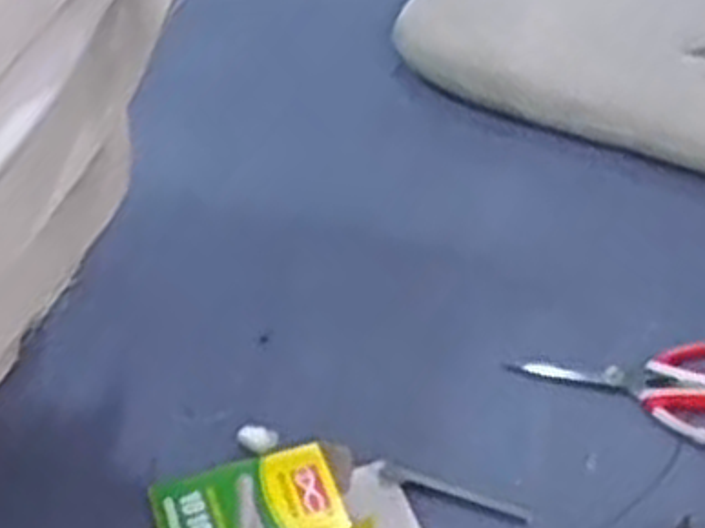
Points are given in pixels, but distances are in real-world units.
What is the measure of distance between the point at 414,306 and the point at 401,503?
7.56 inches

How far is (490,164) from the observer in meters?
1.202

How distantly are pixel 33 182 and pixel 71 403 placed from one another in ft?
0.779

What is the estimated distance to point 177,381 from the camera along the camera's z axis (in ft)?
3.204

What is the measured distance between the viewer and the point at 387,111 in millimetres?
1253

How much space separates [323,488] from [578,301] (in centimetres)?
28.2

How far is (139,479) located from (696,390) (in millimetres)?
379

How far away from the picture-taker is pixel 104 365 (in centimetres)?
97.8

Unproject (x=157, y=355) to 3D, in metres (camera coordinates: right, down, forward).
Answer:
(-0.139, 0.066, 0.989)

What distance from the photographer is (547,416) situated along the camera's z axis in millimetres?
944

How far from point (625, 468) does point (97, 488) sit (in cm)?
34.5

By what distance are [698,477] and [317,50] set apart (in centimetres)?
58.2

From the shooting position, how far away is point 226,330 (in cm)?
100.8

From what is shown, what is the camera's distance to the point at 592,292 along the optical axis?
40.40 inches

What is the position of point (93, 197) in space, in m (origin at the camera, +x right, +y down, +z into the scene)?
(-0.154, -0.039, 0.829)

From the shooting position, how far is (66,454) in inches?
36.39

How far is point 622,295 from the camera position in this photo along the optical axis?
101.7cm

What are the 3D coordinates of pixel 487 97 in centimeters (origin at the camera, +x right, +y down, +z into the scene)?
(11.8, -14.5, 123.2)
